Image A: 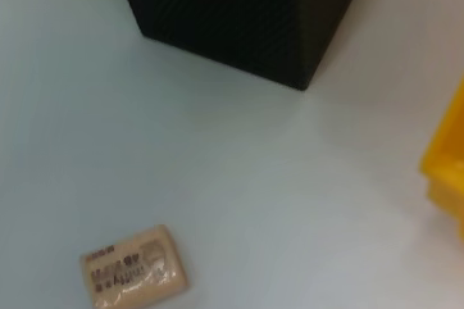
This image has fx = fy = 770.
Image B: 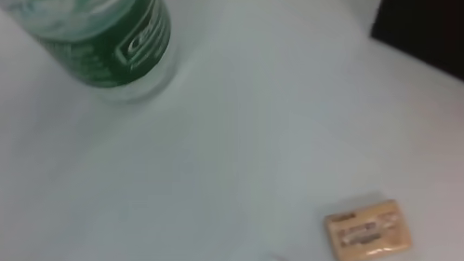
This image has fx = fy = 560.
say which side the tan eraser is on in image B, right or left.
Right

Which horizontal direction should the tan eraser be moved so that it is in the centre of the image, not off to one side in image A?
Right

